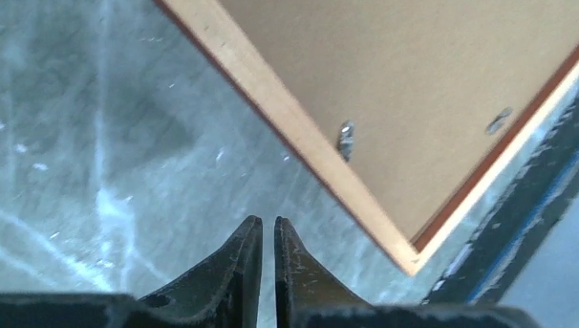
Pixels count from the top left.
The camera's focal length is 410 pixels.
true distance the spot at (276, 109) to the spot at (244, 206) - 6 cm
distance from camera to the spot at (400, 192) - 25 cm
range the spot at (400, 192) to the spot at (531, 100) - 13 cm
